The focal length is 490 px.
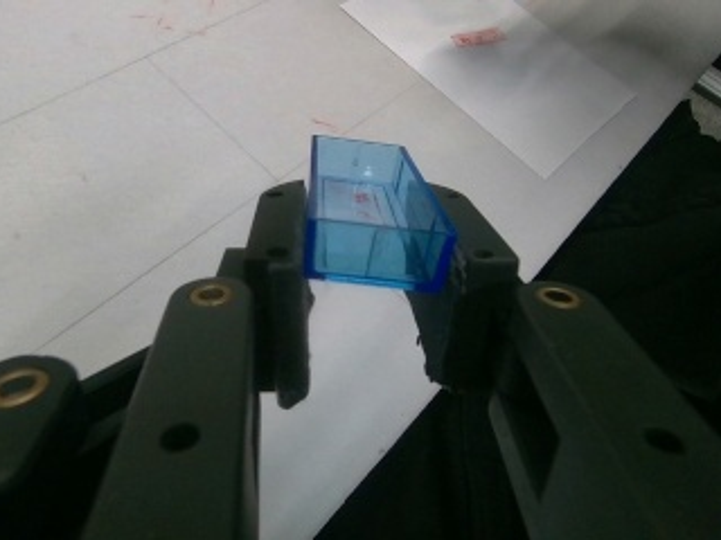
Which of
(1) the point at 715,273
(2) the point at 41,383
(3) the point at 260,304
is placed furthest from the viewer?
(1) the point at 715,273

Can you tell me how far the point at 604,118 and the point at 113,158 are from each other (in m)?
0.260

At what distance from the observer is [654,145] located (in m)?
0.315

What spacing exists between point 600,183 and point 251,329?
24.2 centimetres

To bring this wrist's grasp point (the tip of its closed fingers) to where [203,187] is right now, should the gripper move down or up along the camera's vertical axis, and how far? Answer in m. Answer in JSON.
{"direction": "up", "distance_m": 0.030}

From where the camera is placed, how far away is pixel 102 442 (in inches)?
2.50

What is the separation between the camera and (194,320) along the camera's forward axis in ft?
0.234

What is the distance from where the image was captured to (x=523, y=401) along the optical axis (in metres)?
0.084

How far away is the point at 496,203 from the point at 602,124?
3.86 inches

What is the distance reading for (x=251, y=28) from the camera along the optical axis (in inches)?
9.85

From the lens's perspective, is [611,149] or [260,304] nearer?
[260,304]

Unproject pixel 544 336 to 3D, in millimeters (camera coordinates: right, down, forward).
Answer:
(26, 10, 73)

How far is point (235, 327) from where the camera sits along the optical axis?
0.231ft

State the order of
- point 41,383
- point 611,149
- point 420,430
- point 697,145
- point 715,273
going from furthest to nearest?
1. point 697,145
2. point 611,149
3. point 715,273
4. point 420,430
5. point 41,383

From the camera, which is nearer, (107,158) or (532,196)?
(107,158)

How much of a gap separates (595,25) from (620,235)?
0.523 ft

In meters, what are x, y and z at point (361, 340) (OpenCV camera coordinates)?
(0.000, 0.027, 0.189)

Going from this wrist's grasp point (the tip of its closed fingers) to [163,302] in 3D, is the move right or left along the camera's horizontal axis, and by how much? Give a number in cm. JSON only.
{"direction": "left", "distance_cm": 6.9}

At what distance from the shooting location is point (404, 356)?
0.191m

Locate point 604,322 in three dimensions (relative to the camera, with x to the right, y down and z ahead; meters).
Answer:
(0.037, 0.008, 0.077)

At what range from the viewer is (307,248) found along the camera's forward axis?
0.308 feet

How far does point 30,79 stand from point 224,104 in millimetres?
84

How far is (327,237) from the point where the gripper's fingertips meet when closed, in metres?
0.015

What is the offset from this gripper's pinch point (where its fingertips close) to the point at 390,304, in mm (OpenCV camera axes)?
(15, 19, 91)

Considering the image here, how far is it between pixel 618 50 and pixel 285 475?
0.322 meters

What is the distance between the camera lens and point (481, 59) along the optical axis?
28.3cm

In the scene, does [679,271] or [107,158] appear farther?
[679,271]
